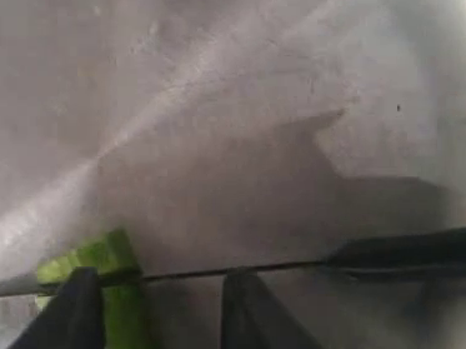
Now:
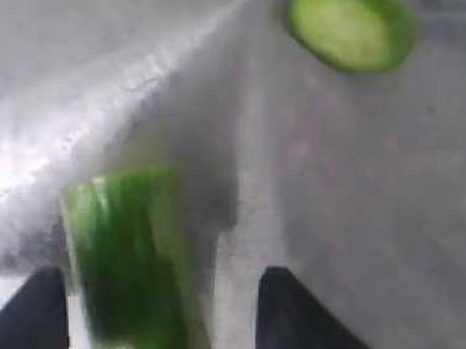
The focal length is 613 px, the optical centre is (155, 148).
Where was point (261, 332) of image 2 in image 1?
on the gripper
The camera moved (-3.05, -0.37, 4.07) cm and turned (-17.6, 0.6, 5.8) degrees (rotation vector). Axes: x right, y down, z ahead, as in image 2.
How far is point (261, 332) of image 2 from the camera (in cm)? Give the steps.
Match in image 1: it moves with the camera, so can't triangulate
Estimated depth ~ 11.3 cm
